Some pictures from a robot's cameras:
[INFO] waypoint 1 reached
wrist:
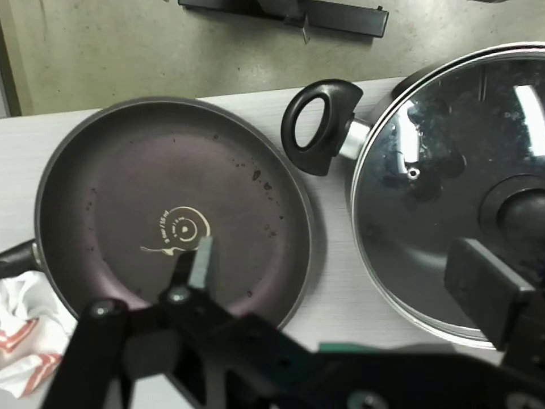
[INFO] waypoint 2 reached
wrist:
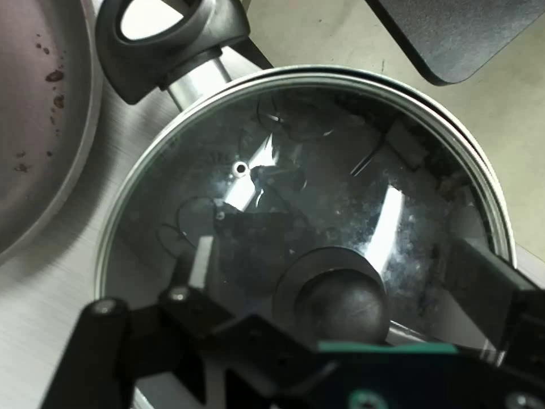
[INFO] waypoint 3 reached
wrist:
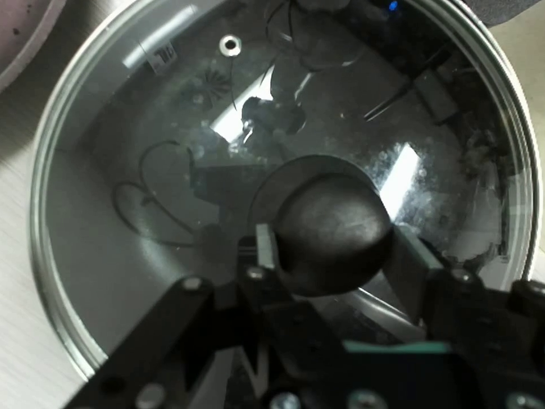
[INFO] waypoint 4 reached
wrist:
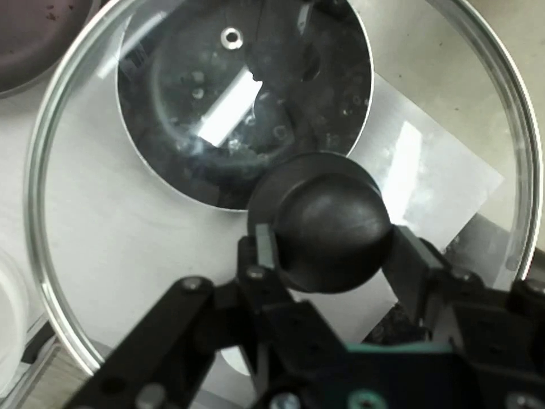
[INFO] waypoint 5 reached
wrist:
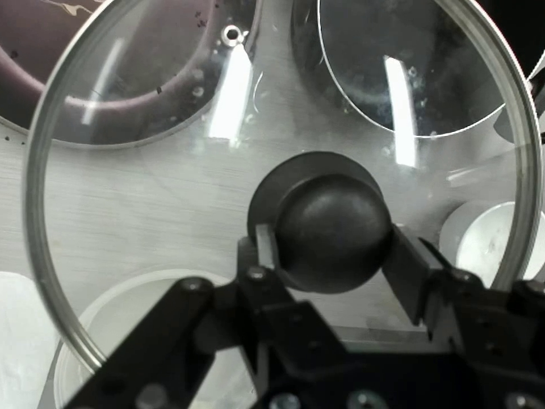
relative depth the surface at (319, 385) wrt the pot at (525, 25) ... -37.8 cm
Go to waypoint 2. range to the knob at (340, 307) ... 19.3 cm
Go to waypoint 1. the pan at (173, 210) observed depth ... 50.0 cm
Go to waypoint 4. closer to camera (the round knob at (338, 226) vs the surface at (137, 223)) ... The round knob at (338, 226)
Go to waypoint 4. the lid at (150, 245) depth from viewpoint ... 53.8 cm
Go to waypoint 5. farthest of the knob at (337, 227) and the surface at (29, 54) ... The surface at (29, 54)
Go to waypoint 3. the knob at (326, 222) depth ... 15.6 cm
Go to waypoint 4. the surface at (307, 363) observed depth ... 8.5 cm
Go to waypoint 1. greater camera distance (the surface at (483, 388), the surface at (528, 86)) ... The surface at (528, 86)
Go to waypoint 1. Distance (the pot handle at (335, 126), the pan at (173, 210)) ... 23.9 cm
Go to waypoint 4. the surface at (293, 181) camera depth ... 16.6 cm
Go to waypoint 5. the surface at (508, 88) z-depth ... 20.6 cm
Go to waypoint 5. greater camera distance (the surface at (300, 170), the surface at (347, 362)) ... The surface at (300, 170)
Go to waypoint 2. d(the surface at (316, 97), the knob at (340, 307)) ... 11.8 cm
